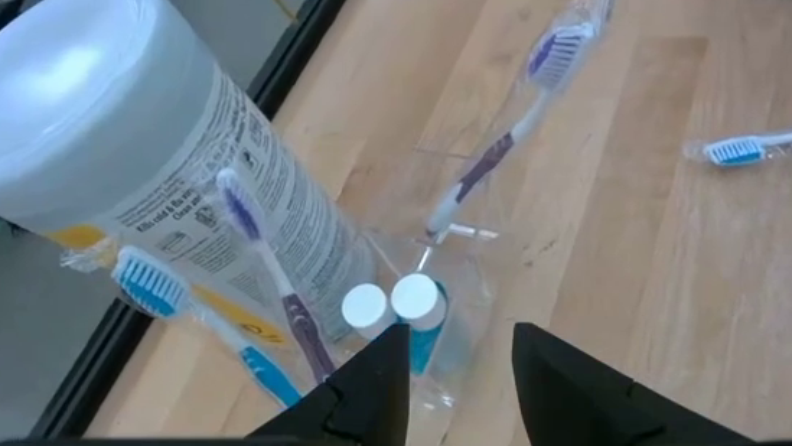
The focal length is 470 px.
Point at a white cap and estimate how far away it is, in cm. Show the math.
Location: (419, 302)
Opposite edges: (399, 281), (442, 324)
Size in pixels = sqrt((442 - 399)^2 + (324 - 281)^2) = 61 px
True size: about 2.9 cm
Depth = focal length * true size / size in pixels = 470 * 2.9 / 61 = 22.3 cm
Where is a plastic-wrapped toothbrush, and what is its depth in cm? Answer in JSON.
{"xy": [566, 42], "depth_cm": 16.8}
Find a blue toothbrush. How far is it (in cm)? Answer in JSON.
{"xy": [736, 152], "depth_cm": 28.8}
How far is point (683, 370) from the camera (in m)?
0.26
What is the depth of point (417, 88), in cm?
40.6
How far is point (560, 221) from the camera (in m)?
0.32
